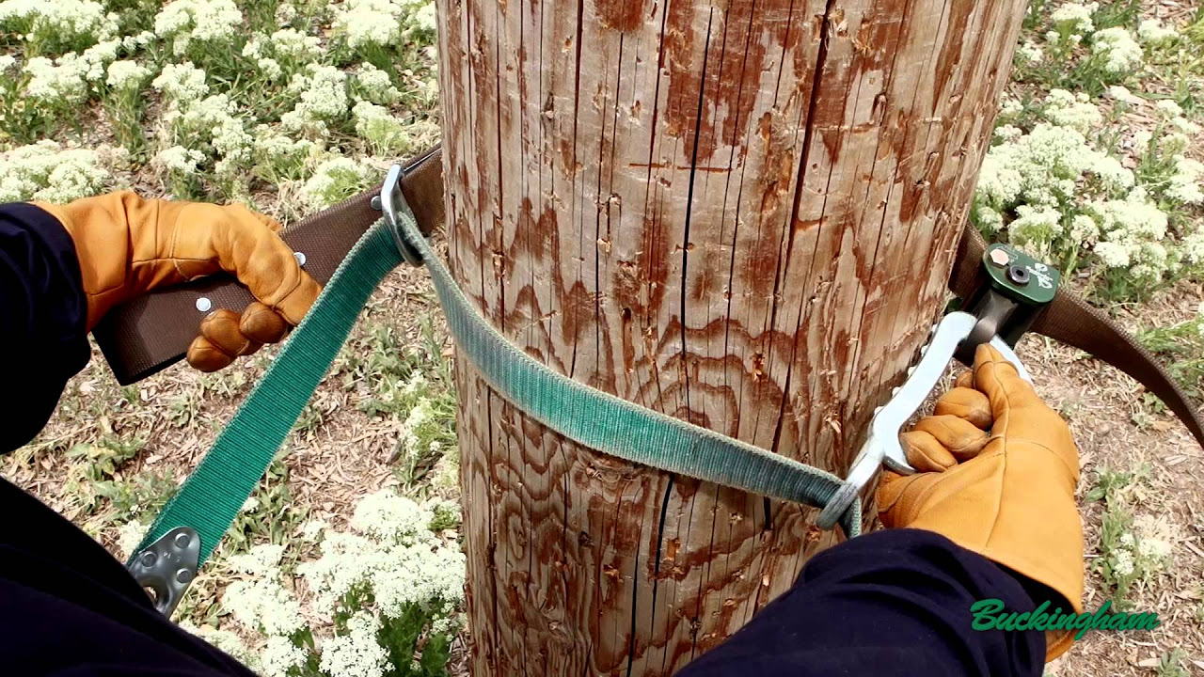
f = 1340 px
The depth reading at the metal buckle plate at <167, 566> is 0.937 m.
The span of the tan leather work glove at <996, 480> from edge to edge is 0.121 m.
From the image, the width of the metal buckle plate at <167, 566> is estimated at 0.042 m.
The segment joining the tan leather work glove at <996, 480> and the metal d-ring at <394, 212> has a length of 0.420 m.
